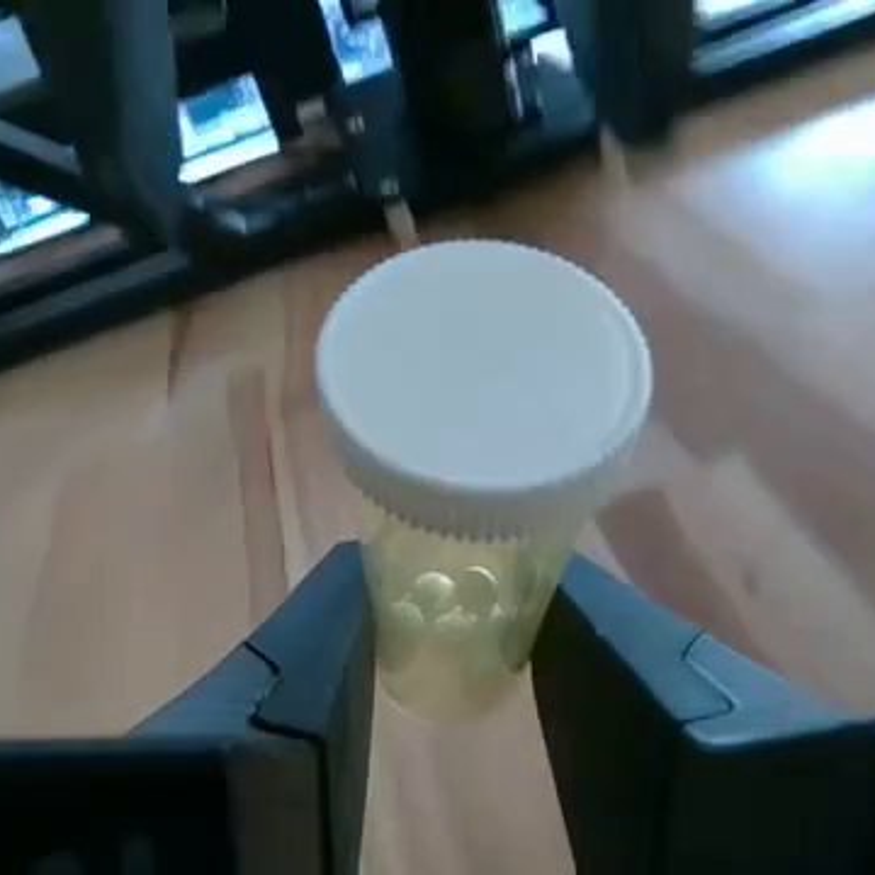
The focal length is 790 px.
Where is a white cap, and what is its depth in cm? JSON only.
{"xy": [484, 382], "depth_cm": 6.1}
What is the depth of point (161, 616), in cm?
23.6
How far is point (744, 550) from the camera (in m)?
0.19
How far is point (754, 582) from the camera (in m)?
0.18
